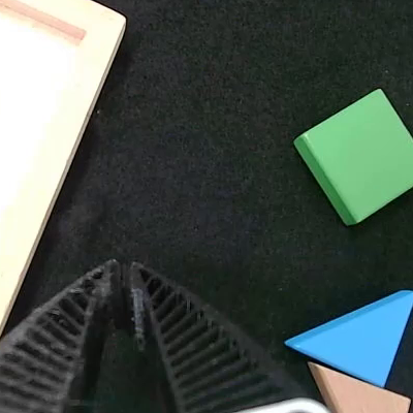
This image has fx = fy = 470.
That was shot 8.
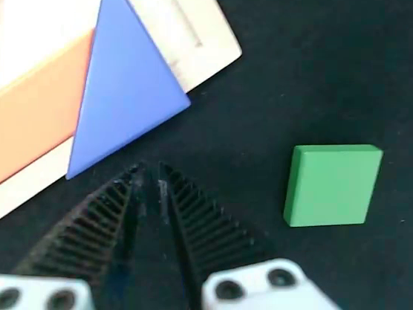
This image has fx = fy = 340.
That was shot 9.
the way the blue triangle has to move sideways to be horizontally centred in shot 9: right.
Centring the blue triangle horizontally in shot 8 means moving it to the left.
